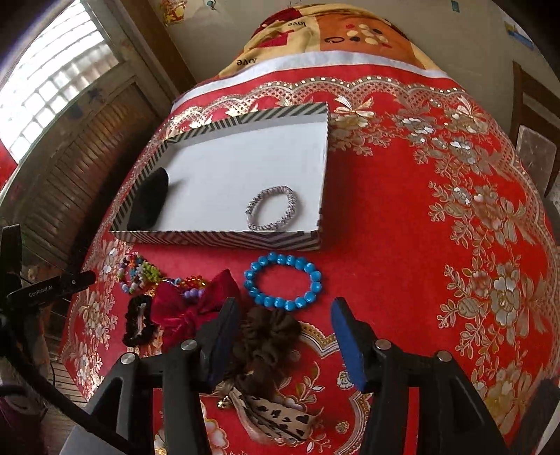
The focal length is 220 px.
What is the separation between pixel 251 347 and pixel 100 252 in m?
0.389

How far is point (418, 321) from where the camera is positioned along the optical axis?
0.143 m

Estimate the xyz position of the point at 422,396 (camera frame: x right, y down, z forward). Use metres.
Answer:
(0.052, 0.054, 0.052)

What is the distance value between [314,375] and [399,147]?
0.913 ft

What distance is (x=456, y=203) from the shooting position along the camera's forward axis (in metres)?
0.175

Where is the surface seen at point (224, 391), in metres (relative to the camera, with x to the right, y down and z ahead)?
(-0.046, 0.116, 0.143)

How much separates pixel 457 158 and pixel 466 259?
0.153 m

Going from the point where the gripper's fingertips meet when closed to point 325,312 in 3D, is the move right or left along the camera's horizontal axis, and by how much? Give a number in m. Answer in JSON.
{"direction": "right", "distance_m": 0.035}

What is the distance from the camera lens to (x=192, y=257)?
0.236 m

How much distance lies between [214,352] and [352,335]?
5.6 centimetres

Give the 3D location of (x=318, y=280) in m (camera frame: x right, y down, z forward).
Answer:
(0.031, 0.027, 0.179)

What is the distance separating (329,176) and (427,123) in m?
0.209

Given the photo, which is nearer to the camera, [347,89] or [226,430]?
[226,430]

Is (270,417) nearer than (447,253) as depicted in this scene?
Yes

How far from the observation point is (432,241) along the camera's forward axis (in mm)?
168

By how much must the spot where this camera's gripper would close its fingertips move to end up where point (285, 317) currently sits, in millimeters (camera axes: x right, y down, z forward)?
(2, 18, 34)

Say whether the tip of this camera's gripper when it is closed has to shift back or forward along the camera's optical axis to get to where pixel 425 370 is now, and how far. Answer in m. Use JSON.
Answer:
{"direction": "back", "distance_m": 0.071}

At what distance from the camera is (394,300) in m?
0.157

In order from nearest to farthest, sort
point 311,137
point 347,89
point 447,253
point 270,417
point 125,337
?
1. point 270,417
2. point 447,253
3. point 125,337
4. point 311,137
5. point 347,89

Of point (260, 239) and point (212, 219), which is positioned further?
point (212, 219)

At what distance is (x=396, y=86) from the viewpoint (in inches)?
10.50

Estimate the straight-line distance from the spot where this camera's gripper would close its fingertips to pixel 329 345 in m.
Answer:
0.062

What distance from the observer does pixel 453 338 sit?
12.5 centimetres

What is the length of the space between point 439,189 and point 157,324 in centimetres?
35.7

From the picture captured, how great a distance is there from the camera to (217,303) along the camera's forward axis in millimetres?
176

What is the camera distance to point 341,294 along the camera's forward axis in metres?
0.173

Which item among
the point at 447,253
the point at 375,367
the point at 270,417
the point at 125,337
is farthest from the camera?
the point at 125,337
